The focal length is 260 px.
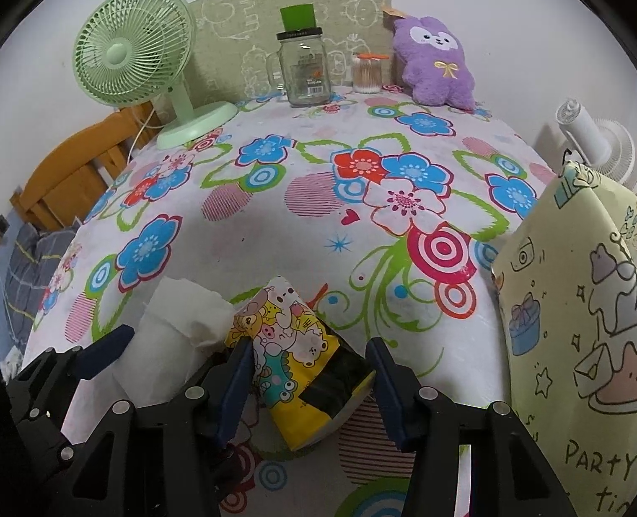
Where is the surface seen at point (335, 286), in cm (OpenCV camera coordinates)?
(1.0, 1.7, 16.0)

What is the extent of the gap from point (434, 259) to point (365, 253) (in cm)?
4.8

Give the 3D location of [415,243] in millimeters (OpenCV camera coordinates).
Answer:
(68, -11, 173)

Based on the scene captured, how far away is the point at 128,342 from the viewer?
0.428 feet

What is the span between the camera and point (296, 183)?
0.764ft

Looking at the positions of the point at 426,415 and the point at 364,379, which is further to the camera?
the point at 364,379

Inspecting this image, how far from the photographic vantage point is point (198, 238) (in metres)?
0.205

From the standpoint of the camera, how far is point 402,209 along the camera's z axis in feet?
0.641

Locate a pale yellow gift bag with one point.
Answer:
(586, 326)

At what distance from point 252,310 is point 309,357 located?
3.7cm

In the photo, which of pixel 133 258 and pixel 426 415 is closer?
pixel 426 415

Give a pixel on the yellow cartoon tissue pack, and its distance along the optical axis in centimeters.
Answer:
[301, 360], 10.6 centimeters

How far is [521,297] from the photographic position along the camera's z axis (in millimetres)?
102

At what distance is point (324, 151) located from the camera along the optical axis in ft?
0.875

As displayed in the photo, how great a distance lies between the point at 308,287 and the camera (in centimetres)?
16.1

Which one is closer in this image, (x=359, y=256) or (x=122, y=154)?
(x=359, y=256)

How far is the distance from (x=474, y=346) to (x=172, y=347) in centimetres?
16.9

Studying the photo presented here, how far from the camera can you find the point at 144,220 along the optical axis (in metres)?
0.242

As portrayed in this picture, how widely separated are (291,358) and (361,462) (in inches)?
2.53
